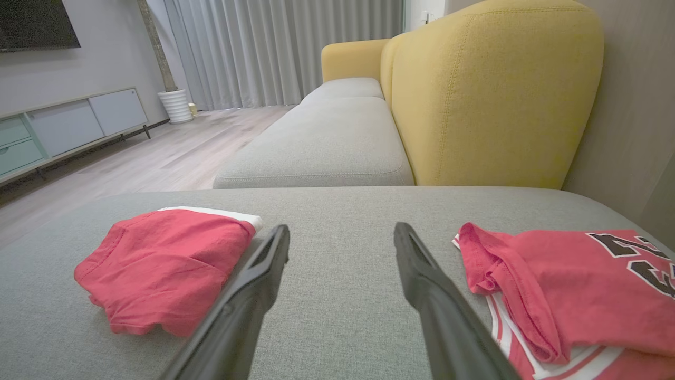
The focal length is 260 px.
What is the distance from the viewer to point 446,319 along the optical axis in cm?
6.8

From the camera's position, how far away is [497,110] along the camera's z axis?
499 millimetres

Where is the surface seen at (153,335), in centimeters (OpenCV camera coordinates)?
(-18.5, 12.5, 25.5)

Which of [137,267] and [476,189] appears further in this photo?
[476,189]

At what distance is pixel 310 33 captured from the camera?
10.815 ft

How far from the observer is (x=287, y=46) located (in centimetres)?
336.9

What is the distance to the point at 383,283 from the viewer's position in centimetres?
28.2

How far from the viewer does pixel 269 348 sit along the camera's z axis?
235mm

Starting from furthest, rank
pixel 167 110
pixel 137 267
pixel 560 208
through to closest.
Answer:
pixel 167 110
pixel 560 208
pixel 137 267

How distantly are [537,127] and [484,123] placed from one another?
0.105 metres

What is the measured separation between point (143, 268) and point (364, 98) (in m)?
1.430

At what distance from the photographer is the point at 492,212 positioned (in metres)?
0.392

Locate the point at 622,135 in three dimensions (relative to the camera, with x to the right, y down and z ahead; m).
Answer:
(0.520, -0.138, 0.447)

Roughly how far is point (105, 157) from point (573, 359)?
301.5cm

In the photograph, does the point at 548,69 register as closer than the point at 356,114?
Yes

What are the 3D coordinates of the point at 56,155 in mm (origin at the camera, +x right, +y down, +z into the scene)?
(-2060, -404, 1800)

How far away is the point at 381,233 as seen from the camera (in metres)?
0.356

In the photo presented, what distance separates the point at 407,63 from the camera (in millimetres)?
923

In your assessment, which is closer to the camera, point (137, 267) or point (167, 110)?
point (137, 267)

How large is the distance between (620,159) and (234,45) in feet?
13.451

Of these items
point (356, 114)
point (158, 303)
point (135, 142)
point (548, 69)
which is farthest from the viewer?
point (135, 142)

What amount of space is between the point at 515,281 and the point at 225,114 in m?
3.846
